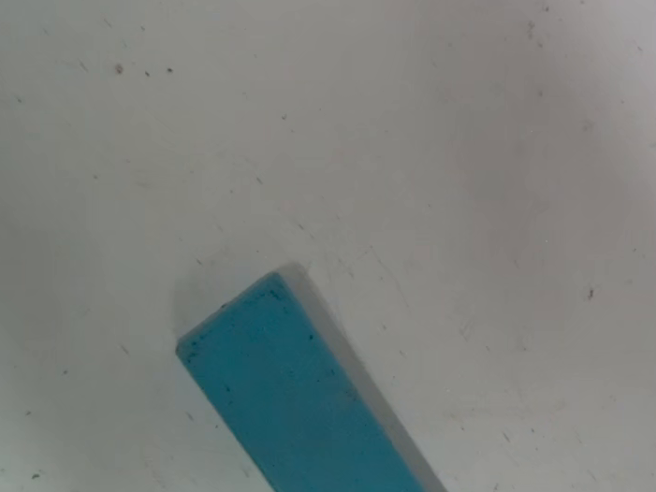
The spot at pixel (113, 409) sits 16.0 centimeters from the camera.
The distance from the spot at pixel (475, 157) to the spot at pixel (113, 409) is 11.5 centimeters.
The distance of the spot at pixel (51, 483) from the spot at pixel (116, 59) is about 9.6 centimeters.
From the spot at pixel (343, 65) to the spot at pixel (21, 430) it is 11.6 centimeters.
